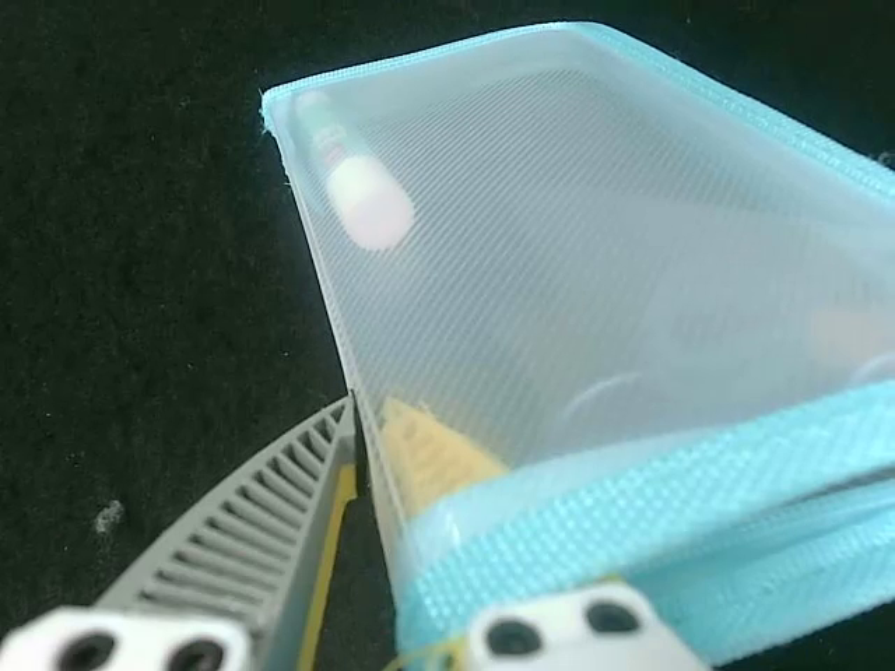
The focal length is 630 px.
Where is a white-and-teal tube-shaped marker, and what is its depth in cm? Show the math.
Position in the image: (374, 208)
Opposite edges: (299, 97), (397, 243)
Apparent span = √((397 - 299)² + (243 - 97)²) = 176 px
Actual span ≈ 6.4 cm
Distance from the camera = focal length · actual span / apparent span = 630 · 6.4 / 176 = 22.9 cm
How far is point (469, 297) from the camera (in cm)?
20.0
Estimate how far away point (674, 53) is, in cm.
23.0
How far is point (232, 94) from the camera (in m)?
0.219
